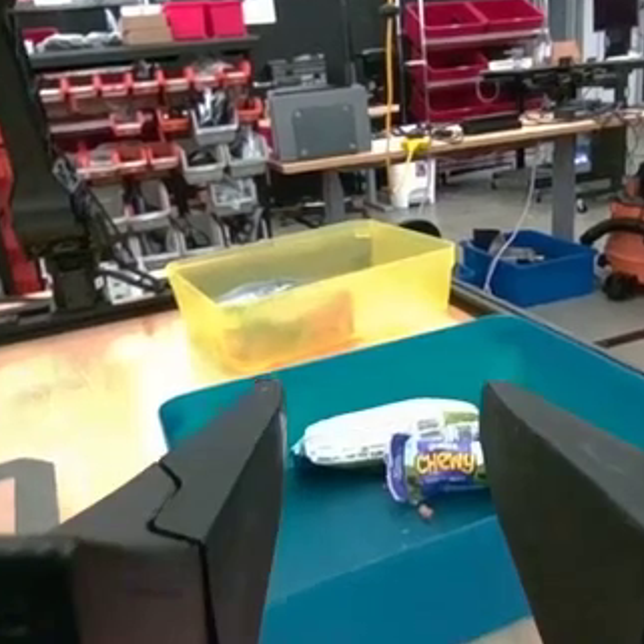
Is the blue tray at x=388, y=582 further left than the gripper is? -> No.
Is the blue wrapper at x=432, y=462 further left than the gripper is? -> No.
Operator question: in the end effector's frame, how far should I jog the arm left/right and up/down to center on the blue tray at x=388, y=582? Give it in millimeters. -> To line the gripper up with the blue tray at x=388, y=582 in its own frame, it should move 16 millimeters right and 146 millimeters down.
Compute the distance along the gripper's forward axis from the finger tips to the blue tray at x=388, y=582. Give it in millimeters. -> 109 millimeters.
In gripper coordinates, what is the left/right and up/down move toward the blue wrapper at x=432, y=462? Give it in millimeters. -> It's 54 millimeters right and 171 millimeters down in the gripper's frame.
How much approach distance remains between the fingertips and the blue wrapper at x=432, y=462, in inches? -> Roughly 8.9 inches ahead of the tips.
